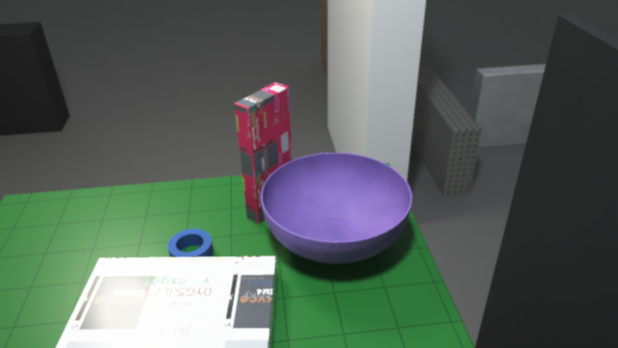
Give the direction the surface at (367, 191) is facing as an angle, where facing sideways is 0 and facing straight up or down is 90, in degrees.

41

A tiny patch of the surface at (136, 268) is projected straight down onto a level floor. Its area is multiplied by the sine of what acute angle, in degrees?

90

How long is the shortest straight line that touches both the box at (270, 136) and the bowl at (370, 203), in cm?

0.6

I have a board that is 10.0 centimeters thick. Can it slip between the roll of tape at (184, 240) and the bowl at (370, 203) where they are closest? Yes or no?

no

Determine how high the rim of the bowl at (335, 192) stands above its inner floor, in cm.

6.7

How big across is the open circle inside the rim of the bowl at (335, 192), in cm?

16.9

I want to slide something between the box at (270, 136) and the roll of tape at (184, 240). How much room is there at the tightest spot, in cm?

6.4

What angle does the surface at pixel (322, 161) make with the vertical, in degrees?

6

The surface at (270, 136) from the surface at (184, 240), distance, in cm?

16.0

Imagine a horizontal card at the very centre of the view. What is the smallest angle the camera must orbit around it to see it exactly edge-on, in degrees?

34

